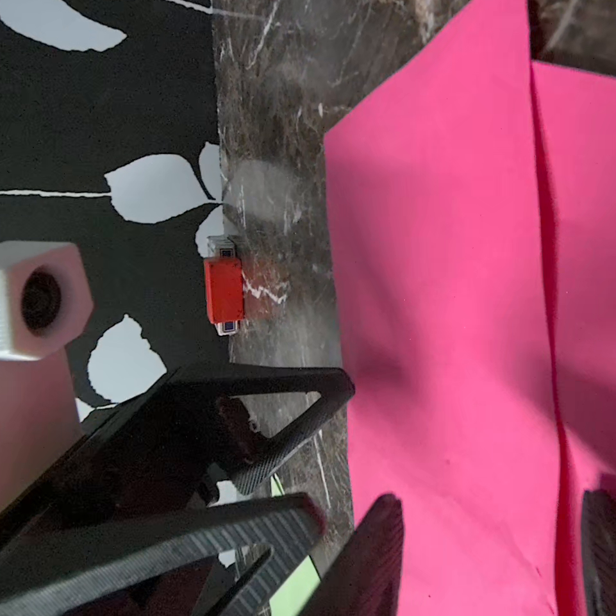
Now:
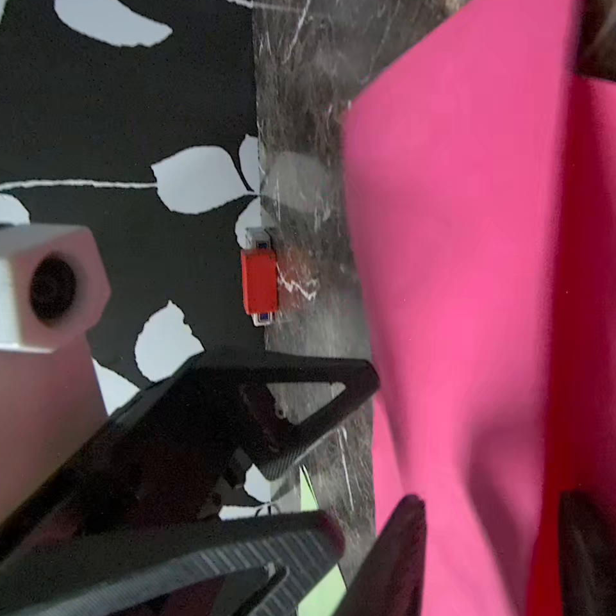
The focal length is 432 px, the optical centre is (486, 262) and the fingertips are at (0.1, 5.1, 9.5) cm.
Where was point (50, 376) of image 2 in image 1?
[33, 385]
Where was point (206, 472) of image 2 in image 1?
[181, 485]
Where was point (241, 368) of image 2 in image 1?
[215, 381]
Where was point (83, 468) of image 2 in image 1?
[62, 479]
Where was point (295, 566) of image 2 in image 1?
[279, 546]
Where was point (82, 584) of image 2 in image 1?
[75, 567]
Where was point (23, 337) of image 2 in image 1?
[14, 345]
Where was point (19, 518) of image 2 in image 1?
out of view
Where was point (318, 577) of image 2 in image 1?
[300, 557]
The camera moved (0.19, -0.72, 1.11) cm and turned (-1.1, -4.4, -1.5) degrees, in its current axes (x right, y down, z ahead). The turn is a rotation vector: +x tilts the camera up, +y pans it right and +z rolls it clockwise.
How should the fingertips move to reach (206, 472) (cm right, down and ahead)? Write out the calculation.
Same point in image 1: (181, 485)
Lens distortion: small
Without the rotation = (181, 485) rotated by (1.1, 4.4, 1.5) degrees = (226, 457)
Disparity in x = 226 - 206 = 20 px
Pixels from centre = 226 - 486 = -260 px
Depth = (focal length * move right - pixels from centre * move ahead) / disparity = (432 * 0.19 - (-260) * 1.11) / 20 = (82.08 - (-288.6)) / 20 = 370.68 / 20 = 18.5 cm
Right of the camera ≈ -12.0 cm
Down from the camera ≈ 8.4 cm
Offset = (right, down, depth) - fingertips = (-12.0, 8.4, 18.5) - (0.1, 5.1, 9.5) = (-12.1, 3.3, 9.0) cm
Between the fingers? no
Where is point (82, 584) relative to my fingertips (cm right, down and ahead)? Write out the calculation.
Same point in image 1: (75, 567)
Lens distortion: small
Without the rotation = (75, 567) rotated by (1.1, 4.4, 1.5) degrees = (132, 526)
Disparity in y = 526 - 584 = -58 px
Pixels from centre = 526 - 262 = 264 px
Depth = (focal length * move down - pixels from centre * move ahead) / disparity = (432 * (-0.72) - 264 * 1.11) / (-58) = (-311.04 - 293.04) / (-58) = -604.08 / (-58) = 10.4 cm
Right of the camera ≈ -9.8 cm
Down from the camera ≈ 7.3 cm
Offset = (right, down, depth) - fingertips = (-9.8, 7.3, 10.4) - (0.1, 5.1, 9.5) = (-9.9, 2.2, 0.9) cm
Between the fingers? no
